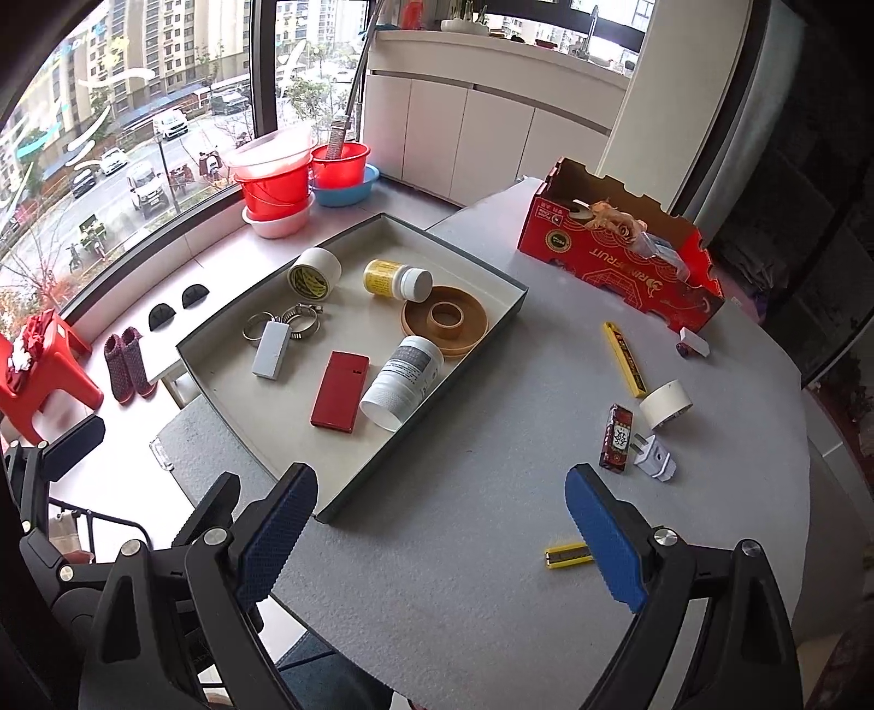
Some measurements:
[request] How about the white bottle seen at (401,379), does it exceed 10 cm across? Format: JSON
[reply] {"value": false}
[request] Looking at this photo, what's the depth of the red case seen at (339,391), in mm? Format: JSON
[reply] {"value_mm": 259}
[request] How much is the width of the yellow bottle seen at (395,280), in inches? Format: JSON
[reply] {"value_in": 1.3}
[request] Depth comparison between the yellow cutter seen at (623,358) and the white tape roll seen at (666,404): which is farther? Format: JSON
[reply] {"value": "yellow cutter"}
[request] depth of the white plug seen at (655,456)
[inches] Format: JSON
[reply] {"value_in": 10.2}
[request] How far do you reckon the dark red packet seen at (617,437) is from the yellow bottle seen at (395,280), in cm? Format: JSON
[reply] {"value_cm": 24.8}
